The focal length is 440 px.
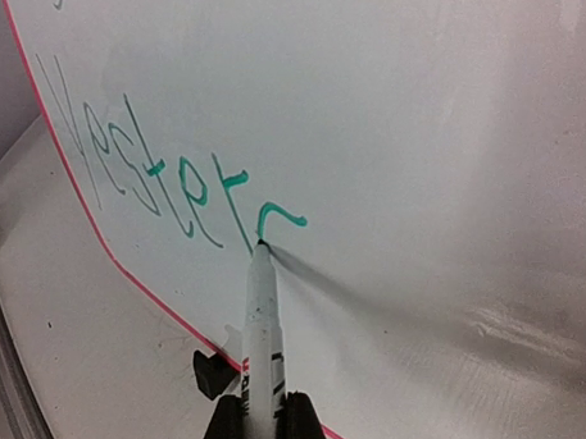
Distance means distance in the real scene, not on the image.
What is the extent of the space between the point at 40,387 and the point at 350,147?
33.9cm

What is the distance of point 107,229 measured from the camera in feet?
0.87

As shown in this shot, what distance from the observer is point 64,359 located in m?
0.31

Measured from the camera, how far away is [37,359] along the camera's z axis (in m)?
0.32

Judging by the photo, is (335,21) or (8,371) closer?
(335,21)

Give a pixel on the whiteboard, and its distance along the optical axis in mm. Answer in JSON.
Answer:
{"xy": [441, 136], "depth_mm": 70}

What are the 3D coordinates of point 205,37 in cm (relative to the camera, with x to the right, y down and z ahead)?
(-2.0, -4.2, 9.5)

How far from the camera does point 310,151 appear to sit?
9.5 cm

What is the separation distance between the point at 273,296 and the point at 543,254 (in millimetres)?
68

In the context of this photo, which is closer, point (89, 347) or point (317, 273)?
point (317, 273)

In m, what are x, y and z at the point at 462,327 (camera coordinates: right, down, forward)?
(0.038, 0.024, 0.093)

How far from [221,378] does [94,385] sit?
11.9 centimetres

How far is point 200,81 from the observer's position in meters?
0.11

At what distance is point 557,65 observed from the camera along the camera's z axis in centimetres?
5.0

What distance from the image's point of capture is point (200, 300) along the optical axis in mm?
209

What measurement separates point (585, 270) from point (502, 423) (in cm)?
6.1

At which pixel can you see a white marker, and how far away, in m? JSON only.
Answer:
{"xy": [259, 321], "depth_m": 0.105}

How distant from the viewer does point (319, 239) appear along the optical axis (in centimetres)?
11.2

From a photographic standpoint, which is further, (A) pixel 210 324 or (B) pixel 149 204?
(A) pixel 210 324
